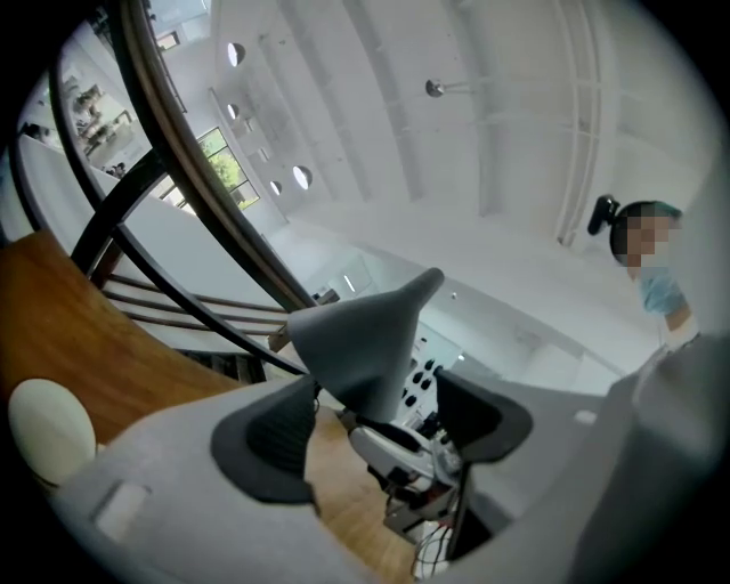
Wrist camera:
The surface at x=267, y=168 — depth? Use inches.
Roughly 198.9 in from the viewpoint.
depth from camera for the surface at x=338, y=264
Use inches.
It's 154.2 in away.
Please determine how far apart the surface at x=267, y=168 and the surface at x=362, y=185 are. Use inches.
I get 161.1 in.
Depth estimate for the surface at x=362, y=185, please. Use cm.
It's about 434.8 cm away.
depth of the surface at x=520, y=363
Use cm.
286.3 cm.
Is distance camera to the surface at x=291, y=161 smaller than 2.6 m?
nope
